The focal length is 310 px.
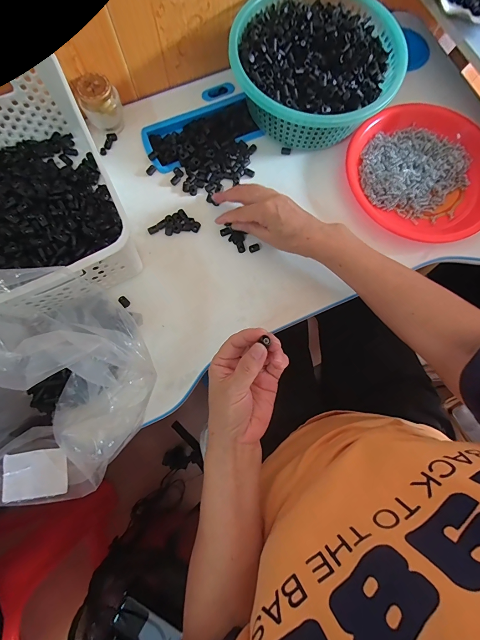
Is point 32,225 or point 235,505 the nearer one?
point 235,505

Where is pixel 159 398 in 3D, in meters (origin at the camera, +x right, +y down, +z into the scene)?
(-0.106, 0.103, 0.407)

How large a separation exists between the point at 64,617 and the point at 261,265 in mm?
1236

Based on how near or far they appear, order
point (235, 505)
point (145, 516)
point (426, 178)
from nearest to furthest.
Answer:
point (235, 505) < point (426, 178) < point (145, 516)

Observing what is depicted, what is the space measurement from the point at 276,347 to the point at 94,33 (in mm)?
502

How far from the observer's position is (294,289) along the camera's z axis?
1.446 feet

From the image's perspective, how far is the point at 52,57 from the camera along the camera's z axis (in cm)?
39.4

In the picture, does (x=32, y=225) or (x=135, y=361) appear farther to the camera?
(x=32, y=225)

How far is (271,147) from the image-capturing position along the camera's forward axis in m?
0.49

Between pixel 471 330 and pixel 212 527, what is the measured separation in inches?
13.15

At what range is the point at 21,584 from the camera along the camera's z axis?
61.3 cm

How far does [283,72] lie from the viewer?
1.416 feet

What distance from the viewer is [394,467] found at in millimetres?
260

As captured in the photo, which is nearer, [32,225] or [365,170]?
[32,225]

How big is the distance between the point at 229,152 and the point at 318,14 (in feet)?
0.72

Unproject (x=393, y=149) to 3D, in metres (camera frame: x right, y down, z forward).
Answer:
(0.236, -0.263, 0.474)

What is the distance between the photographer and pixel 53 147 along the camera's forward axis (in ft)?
1.62

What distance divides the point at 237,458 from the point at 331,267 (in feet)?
0.82

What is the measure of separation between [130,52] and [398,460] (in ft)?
2.08

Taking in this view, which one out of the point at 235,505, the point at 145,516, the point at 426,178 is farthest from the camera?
the point at 145,516

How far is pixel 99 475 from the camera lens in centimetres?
35.4

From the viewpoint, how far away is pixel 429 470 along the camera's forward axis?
0.784 ft

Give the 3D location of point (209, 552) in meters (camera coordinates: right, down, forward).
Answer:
(-0.030, 0.228, 0.303)
